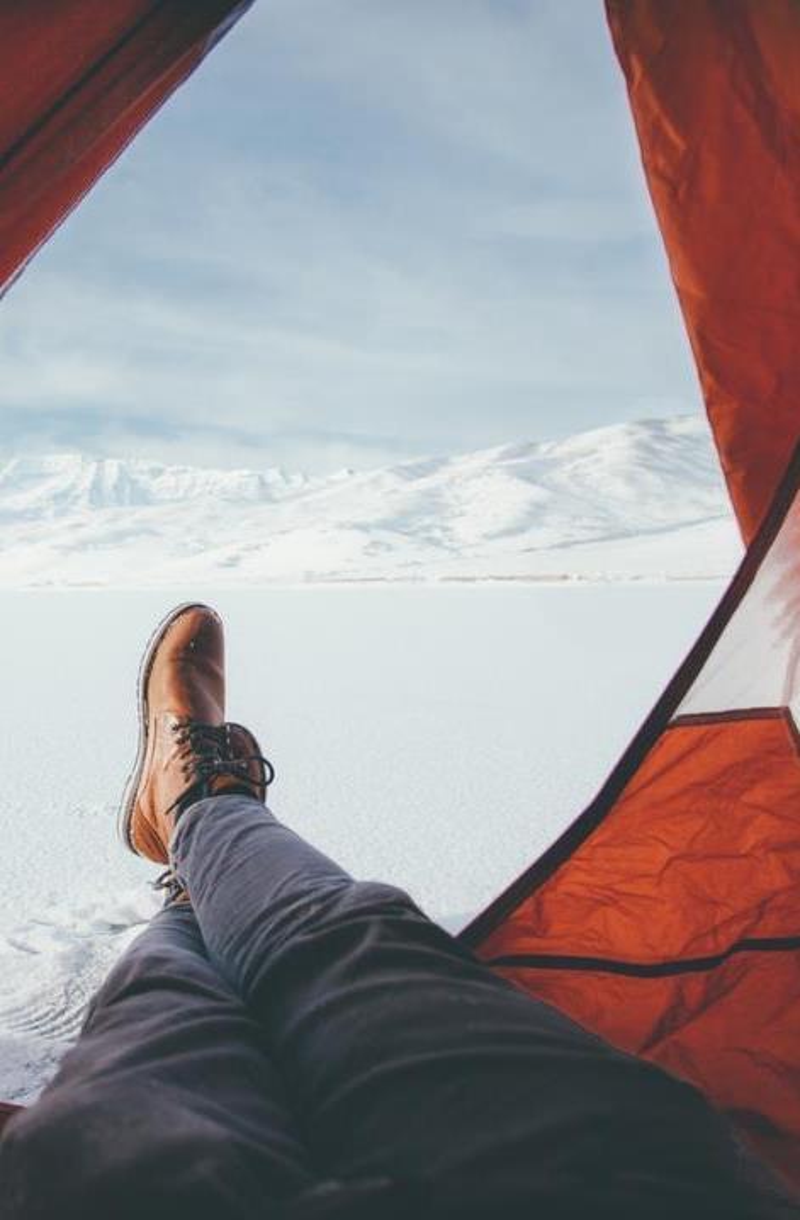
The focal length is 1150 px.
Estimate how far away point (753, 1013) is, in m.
0.954
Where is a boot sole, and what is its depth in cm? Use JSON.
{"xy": [145, 717], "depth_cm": 133.4}
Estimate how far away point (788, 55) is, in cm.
86.1
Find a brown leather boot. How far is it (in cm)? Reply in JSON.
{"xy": [184, 733], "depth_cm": 123.1}
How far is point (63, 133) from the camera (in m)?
0.902
